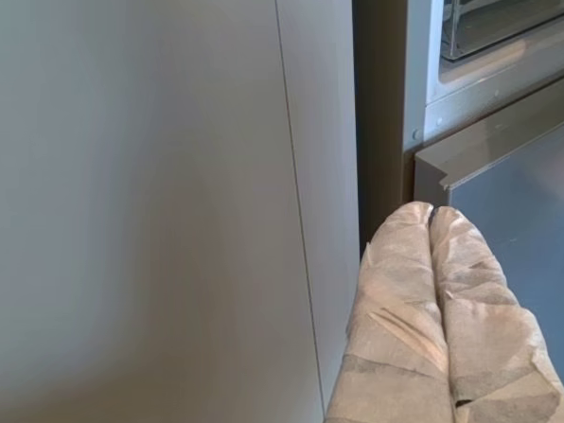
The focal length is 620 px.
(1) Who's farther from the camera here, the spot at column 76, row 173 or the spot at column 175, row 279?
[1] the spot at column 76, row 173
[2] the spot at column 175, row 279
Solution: [2]
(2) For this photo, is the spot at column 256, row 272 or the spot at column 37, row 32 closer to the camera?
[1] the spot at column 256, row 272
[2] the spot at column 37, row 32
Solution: [2]
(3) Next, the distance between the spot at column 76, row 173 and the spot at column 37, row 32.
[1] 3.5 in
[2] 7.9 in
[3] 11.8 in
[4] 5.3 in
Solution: [1]
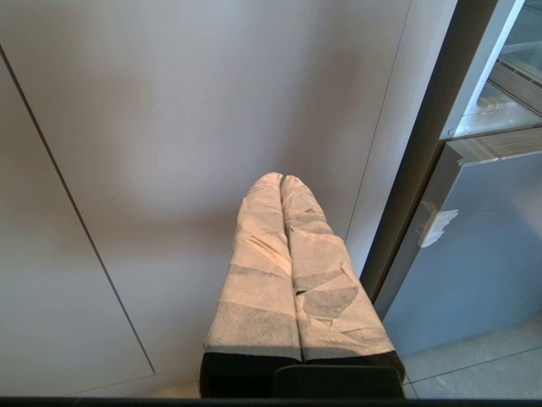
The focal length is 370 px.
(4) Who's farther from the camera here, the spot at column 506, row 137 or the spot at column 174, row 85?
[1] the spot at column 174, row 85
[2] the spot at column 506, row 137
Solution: [2]
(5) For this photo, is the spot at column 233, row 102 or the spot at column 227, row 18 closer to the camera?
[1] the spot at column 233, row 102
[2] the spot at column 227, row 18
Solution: [2]
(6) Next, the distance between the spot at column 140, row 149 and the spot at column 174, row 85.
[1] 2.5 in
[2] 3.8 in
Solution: [2]
